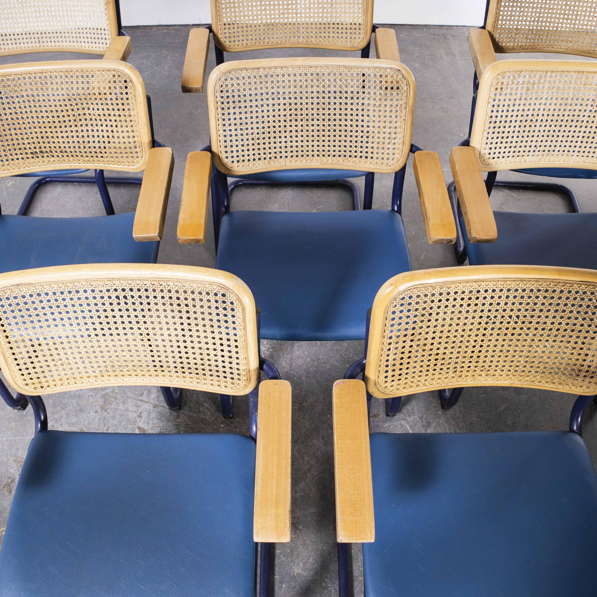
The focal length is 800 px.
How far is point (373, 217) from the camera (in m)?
1.95
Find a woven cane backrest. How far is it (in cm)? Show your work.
Pixel: (310, 115)
Endpoints: (209, 115), (412, 113)
Size in the image = √((412 - 209)² + (115 - 113)²) = 203 px
Real size ≈ 46.5 cm
Distance = focal length × real size / size in the image = 800 × 46.5 / 203 = 183.3 cm
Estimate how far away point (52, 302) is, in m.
1.45
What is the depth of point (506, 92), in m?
1.81
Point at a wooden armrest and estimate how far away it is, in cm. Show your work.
Pixel: (273, 463)
Endpoints: (271, 542), (277, 379)
Size in the image = √((277 - 271)² + (542 - 379)²) = 163 px
Real size ≈ 27.8 cm
Distance = focal length × real size / size in the image = 800 × 27.8 / 163 = 136.4 cm
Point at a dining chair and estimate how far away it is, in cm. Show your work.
Pixel: (311, 139)
Endpoints: (304, 58), (316, 340)
Size in the image = √((316 - 304)² + (340 - 58)²) = 282 px
Real size ≈ 64.8 cm
Distance = focal length × real size / size in the image = 800 × 64.8 / 282 = 183.8 cm
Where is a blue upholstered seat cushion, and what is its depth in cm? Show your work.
Pixel: (314, 267)
Endpoints: (215, 265), (409, 268)
Size in the image = √((409 - 215)² + (268 - 265)²) = 194 px
Real size ≈ 44.7 cm
Distance = focal length × real size / size in the image = 800 × 44.7 / 194 = 184.3 cm
